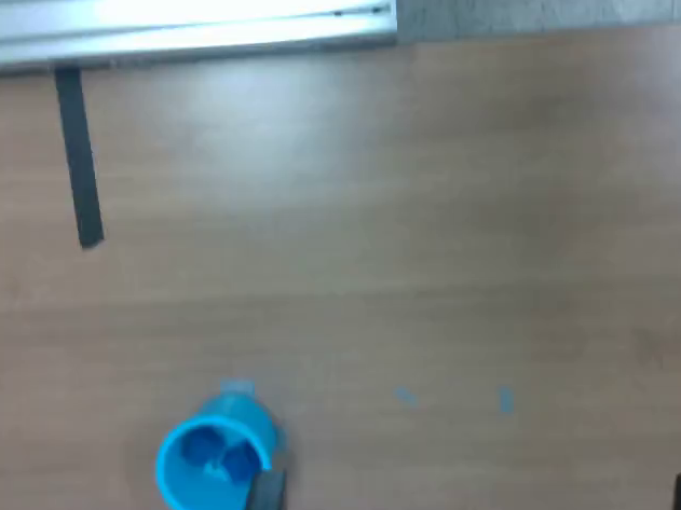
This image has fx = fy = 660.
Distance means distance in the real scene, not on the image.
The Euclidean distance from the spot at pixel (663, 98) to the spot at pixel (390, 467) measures 409 mm.
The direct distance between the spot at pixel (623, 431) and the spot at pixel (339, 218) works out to 326 mm.
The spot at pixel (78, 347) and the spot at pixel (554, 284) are 447 mm apart.
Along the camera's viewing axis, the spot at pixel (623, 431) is 612 mm out.
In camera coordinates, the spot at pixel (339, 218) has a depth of 595 mm.
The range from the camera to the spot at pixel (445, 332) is 607 mm.
